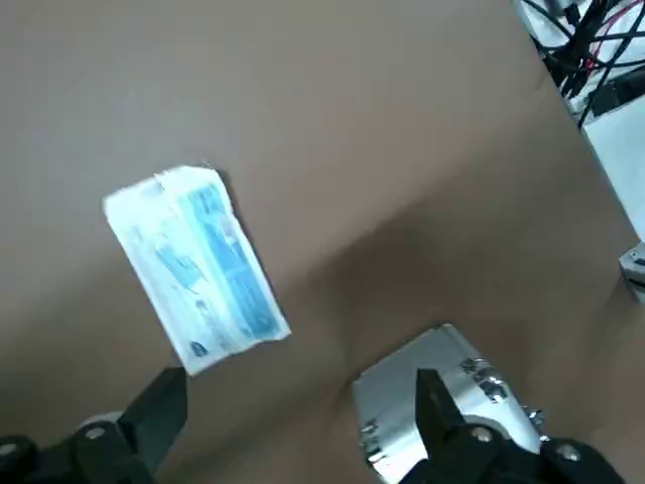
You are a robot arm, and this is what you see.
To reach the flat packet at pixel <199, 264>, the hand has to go left.
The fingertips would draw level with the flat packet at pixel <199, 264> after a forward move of 0.318 metres.
